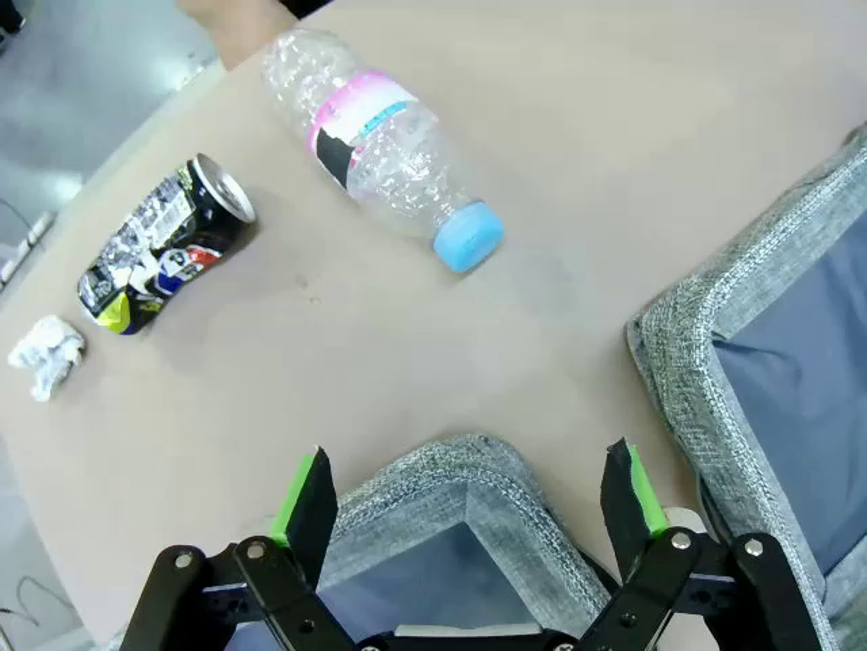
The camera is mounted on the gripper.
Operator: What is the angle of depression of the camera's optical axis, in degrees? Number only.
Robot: 78
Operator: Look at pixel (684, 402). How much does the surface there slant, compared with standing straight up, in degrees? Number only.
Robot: 0
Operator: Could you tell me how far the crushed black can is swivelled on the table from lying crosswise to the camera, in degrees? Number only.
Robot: 35
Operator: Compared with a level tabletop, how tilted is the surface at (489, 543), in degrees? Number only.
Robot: 13
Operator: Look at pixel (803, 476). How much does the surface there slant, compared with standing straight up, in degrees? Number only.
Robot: 88
